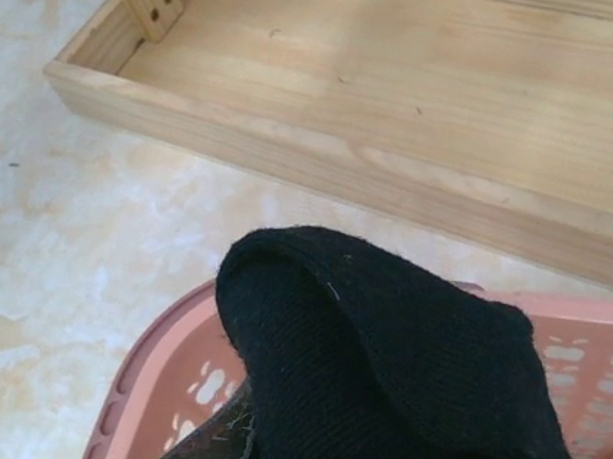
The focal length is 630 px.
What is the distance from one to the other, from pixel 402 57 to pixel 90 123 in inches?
10.79

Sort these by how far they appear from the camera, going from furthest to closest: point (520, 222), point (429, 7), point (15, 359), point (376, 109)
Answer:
point (429, 7)
point (376, 109)
point (15, 359)
point (520, 222)

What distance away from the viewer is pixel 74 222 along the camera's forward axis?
49.9 cm

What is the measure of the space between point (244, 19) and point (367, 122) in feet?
0.585

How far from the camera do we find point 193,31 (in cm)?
59.0

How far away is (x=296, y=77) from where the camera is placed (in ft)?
1.733

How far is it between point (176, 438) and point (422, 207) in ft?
0.789

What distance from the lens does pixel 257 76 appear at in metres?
0.538

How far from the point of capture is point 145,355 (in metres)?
0.217

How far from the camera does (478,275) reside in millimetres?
400

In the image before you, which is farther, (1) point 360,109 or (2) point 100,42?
(2) point 100,42

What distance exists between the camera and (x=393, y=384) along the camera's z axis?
81 millimetres

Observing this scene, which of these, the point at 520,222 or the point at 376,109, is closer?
the point at 520,222

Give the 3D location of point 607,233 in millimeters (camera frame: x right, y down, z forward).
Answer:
(165, 3, 342)

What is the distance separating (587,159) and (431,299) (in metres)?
0.379

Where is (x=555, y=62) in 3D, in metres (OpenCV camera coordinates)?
(0.187, -0.124, 0.479)

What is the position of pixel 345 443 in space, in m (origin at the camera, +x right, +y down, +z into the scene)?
(0.005, 0.027, 0.078)

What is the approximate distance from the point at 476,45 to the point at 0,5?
0.512m

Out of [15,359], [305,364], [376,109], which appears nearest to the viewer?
[305,364]

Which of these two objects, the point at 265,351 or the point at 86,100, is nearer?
the point at 265,351

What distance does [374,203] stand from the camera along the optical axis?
434mm

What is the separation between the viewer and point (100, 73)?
0.508 m
